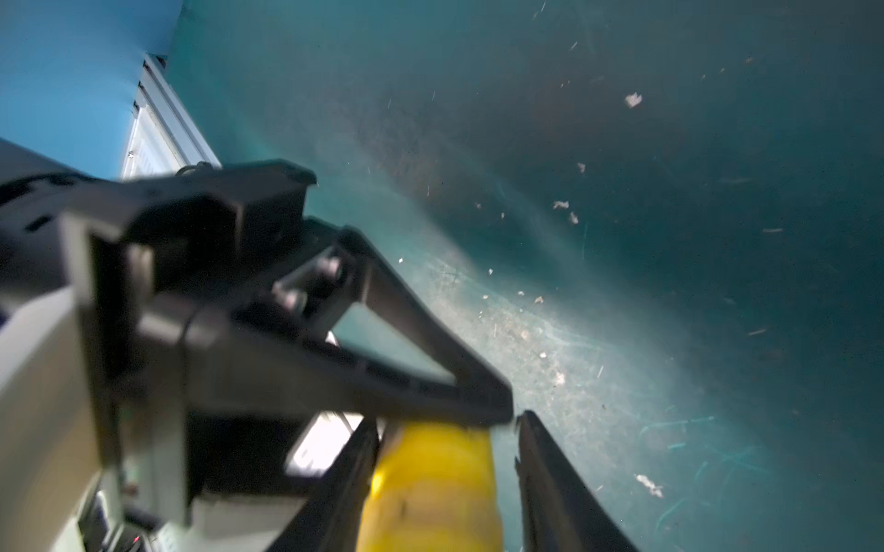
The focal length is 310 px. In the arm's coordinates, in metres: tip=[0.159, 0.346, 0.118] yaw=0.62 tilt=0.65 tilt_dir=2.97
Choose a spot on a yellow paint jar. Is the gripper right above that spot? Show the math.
Yellow paint jar: pixel (431, 487)
Spot straight below the gripper: (444, 436)
Gap right in the picture ≈ 0.008 m (measured in the arm's xy plane; from this camera angle, the point appears left of the landing spot)
Gap up in the picture ≈ 0.001 m
Picture right, in the arm's axes = (cos(yaw), sin(yaw)) = (cos(0.62), sin(0.62)) = (0.814, 0.581)
Picture up, in the arm's axes = (-sin(yaw), cos(yaw)) = (-0.581, 0.814)
Move = gap right × picture right + gap up × picture up = 0.008 × (0.814, 0.581) + 0.001 × (-0.581, 0.814) = (0.006, 0.005) m
New position = tip + move = (0.159, 0.346) + (0.006, 0.005) = (0.165, 0.351) m
Length of the move = √(0.006² + 0.005²) = 0.008 m
Lined up (within 0.02 m)? 0.008 < 0.02, so yes
